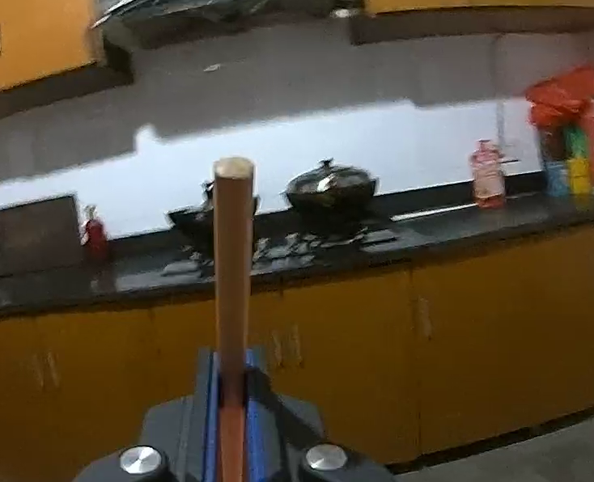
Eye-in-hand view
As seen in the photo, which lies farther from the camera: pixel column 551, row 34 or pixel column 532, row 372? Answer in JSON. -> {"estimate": "pixel column 551, row 34"}
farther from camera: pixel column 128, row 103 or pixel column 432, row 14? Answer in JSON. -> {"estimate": "pixel column 128, row 103"}
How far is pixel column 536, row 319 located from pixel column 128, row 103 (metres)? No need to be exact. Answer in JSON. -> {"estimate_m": 1.7}
